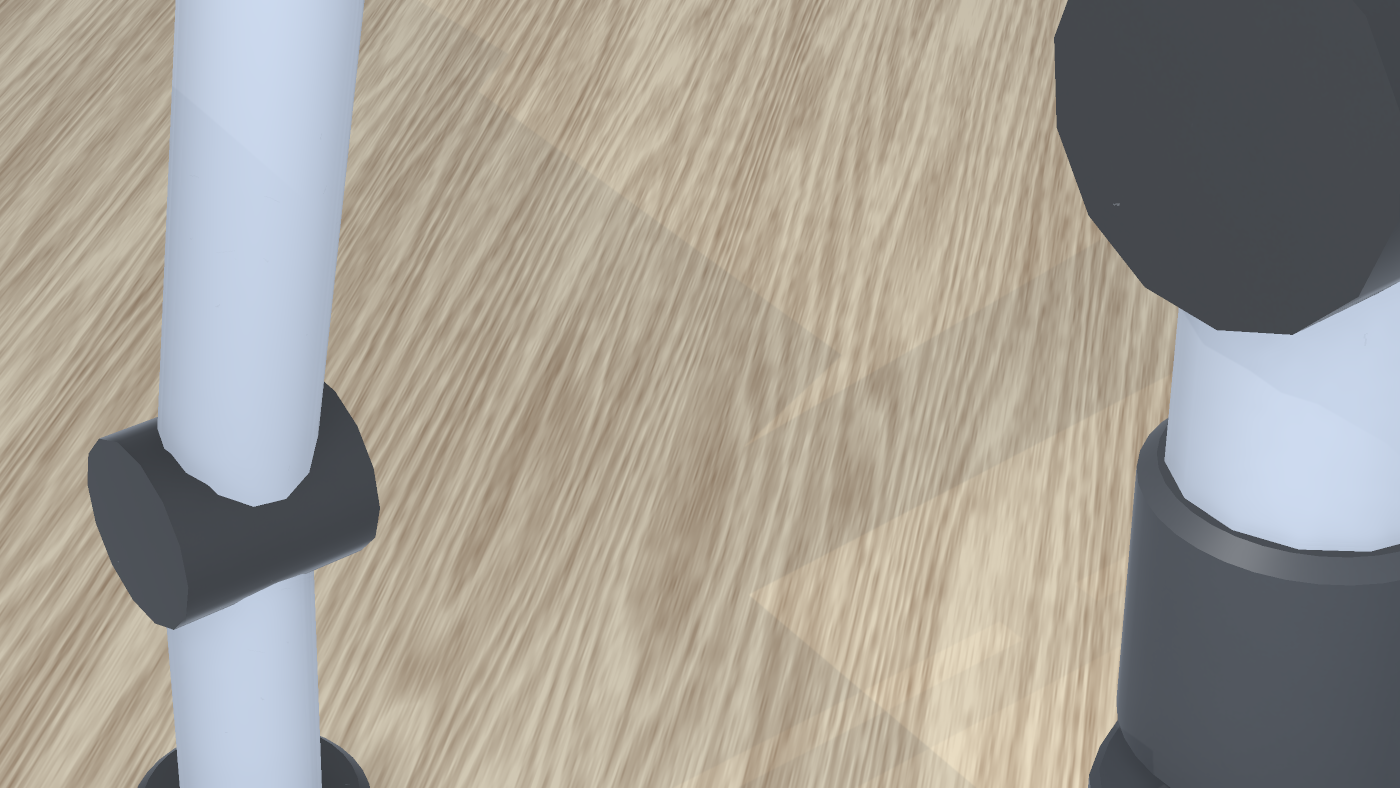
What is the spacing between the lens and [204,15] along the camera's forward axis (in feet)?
2.016

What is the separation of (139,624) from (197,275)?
31.9 centimetres

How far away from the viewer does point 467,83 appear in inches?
52.27

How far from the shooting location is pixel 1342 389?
14.11 inches

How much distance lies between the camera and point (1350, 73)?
31.7cm

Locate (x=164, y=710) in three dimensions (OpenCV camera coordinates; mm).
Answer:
(-199, 117, 917)

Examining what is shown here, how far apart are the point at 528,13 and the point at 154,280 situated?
13.21 inches

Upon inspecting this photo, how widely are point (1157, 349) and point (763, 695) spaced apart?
316mm

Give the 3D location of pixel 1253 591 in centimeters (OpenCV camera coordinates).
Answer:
(8.4, 3.0, 37.6)

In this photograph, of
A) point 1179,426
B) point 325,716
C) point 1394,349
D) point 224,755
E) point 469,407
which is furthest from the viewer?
point 469,407

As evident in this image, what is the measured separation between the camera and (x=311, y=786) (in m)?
0.819

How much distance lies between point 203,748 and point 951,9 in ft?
2.589

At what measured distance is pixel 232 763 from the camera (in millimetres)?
793

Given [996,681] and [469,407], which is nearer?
[996,681]

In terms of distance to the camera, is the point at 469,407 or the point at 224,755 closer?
the point at 224,755

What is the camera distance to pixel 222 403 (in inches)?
27.56

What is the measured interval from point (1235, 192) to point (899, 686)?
629mm

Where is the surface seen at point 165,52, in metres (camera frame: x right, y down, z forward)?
(-0.289, -0.185, 1.335)

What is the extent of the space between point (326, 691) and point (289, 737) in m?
0.135

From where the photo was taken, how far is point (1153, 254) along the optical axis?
1.166 feet

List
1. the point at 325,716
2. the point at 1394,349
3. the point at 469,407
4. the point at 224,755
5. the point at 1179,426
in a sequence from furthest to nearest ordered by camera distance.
1. the point at 469,407
2. the point at 325,716
3. the point at 224,755
4. the point at 1179,426
5. the point at 1394,349

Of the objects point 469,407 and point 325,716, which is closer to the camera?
point 325,716

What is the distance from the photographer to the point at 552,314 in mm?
1150
